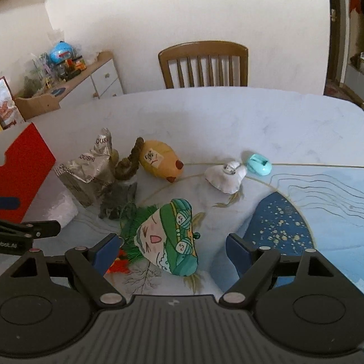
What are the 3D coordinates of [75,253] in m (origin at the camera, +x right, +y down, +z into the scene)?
(-0.047, 0.032, 0.081)

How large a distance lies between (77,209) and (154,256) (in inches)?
6.44

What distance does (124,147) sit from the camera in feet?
1.265

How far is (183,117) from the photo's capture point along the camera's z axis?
0.426m

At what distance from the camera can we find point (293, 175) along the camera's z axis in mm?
281

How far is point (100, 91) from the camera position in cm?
92.6

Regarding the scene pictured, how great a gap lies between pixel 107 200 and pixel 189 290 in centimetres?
16.5

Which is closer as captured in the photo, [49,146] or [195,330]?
[195,330]

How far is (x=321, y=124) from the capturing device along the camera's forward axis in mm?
356

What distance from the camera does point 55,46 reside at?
2.792 ft

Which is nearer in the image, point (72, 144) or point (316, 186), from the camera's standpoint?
point (316, 186)

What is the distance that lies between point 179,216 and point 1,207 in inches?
9.70

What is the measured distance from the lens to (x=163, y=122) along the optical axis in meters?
0.424

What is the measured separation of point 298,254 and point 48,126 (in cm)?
69.3

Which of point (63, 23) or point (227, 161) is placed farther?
point (63, 23)

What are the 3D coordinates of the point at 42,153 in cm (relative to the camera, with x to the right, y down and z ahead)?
(-28.1, -6.0, 35.7)

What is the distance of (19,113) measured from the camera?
56.2 cm
